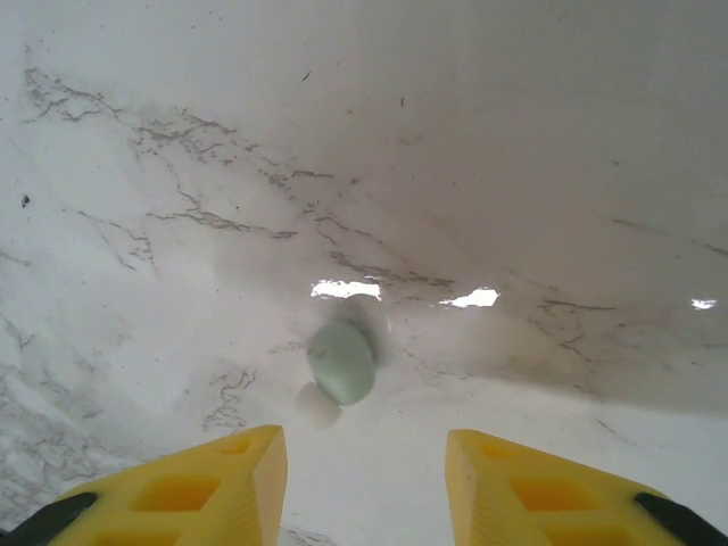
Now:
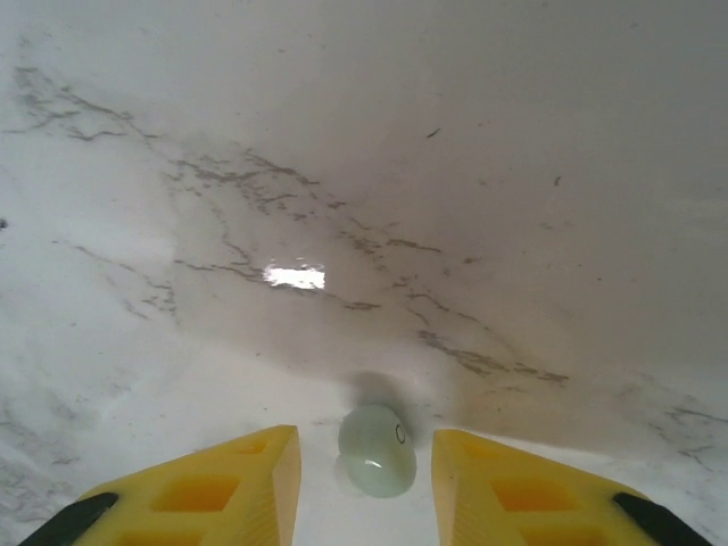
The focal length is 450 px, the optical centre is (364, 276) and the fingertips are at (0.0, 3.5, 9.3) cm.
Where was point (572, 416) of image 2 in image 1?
[465, 319]
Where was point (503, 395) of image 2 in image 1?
[406, 305]
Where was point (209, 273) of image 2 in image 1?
[172, 221]
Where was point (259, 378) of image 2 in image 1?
[222, 313]
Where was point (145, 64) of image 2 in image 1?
[106, 52]
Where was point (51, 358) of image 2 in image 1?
[71, 316]
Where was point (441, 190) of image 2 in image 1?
[322, 123]
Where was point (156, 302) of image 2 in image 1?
[138, 252]
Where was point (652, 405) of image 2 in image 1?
[526, 300]
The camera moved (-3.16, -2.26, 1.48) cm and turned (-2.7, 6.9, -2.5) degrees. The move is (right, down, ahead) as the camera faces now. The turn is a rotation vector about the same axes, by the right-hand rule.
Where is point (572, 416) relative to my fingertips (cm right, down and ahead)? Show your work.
In image 1: (465, 319)
Lens distortion: small
With the camera's turn undone = (465, 319) rotated by (2.7, -6.9, 2.5) degrees = (408, 300)
Parallax in x = 408 - 572 = -164 px
Pixels from centre = 408 - 364 = 44 px
Depth = (focal length × move right - pixels from centre × move ahead) / parallax = (450 × (-3.16) - 44 × 1.48) / (-164) = (-1422 - 65.12) / (-164) = -1487.12 / (-164) = 9.1 cm
Right of the camera = (x - centre x) × depth / focal length = (572 - 364) × 9.1 / 450 = 4.2 cm
Down from the camera = (y - centre y) × depth / focal length = (416 - 276) × 9.1 / 450 = 2.8 cm
From the fingertips = (right, down, depth) - fingertips = (4.2, 2.8, 9.1) - (0.0, 3.5, 9.3) = (4.2, -0.7, -0.2) cm
Between the fingers? maybe
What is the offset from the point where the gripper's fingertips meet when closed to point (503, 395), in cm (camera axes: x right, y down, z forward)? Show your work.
In image 1: (406, 305)
Lens distortion: small
With the camera's turn undone = (406, 305) rotated by (2.7, -6.9, 2.5) degrees = (351, 284)
Parallax in x = 351 - 503 = -152 px
Pixels from centre = 351 - 364 = -13 px
Depth = (focal length × move right - pixels from centre × move ahead) / parallax = (450 × (-3.16) - (-13) × 1.48) / (-152) = (-1422 - (-19.24)) / (-152) = -1402.76 / (-152) = 9.2 cm
Right of the camera = (x - centre x) × depth / focal length = (503 - 364) × 9.2 / 450 = 2.8 cm
Down from the camera = (y - centre y) × depth / focal length = (395 - 276) × 9.2 / 450 = 2.4 cm
From the fingertips = (right, down, depth) - fingertips = (2.8, 2.4, 9.2) - (0.0, 3.5, 9.3) = (2.8, -1.1, -0.1) cm
Between the fingers? maybe
